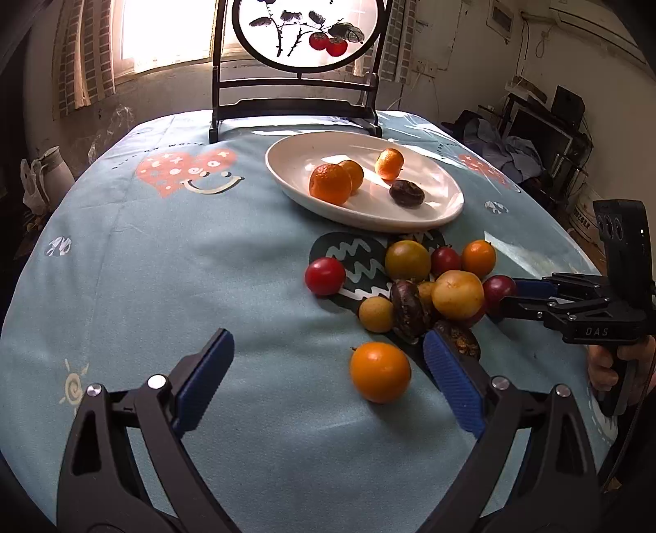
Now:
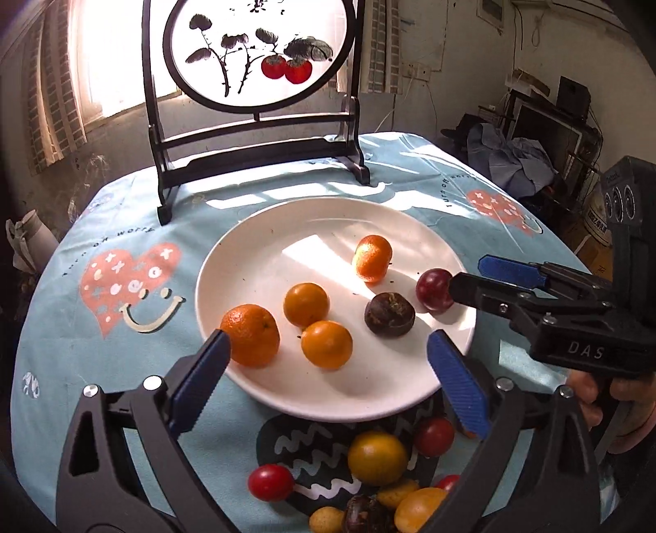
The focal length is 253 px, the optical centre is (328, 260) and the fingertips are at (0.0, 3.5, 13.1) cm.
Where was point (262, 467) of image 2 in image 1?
[320, 258]
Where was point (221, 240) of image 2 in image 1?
[279, 141]
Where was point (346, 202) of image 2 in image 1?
[368, 138]
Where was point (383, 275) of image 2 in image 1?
[397, 174]
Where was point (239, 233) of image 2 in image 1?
[290, 141]
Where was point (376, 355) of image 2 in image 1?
[397, 213]
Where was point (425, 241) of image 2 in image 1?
[425, 166]
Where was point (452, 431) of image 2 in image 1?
[458, 256]
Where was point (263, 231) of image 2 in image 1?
[307, 146]
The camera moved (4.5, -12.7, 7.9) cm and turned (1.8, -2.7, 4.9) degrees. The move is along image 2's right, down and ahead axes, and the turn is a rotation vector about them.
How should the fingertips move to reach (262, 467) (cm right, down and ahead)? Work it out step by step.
Same point in image 1: (320, 258)
Lens distortion: too large to triangulate
Depth by eye ~ 11.6 cm
Right of the camera ~ -4.2 cm
Down from the camera ~ 13.2 cm
Offset = (right, down, depth) - fingertips = (-4.2, 13.2, 11.6) - (0.0, 3.5, 13.1) = (-4.2, 9.7, -1.5) cm
Between the fingers? no
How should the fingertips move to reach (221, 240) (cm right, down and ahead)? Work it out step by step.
Same point in image 1: (279, 141)
Lens distortion: too large to triangulate
Depth by eye ~ 24.4 cm
Right of the camera ~ -11.0 cm
Down from the camera ~ -2.0 cm
Offset = (right, down, depth) - fingertips = (-11.0, -2.0, 24.4) - (0.0, 3.5, 13.1) = (-11.0, -5.5, 11.3) cm
Between the fingers? no
